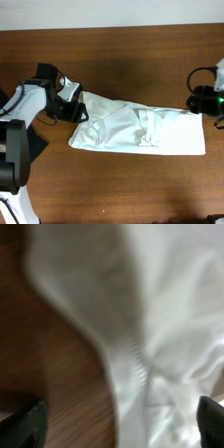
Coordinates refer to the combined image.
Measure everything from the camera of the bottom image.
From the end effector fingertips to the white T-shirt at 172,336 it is 5 cm.
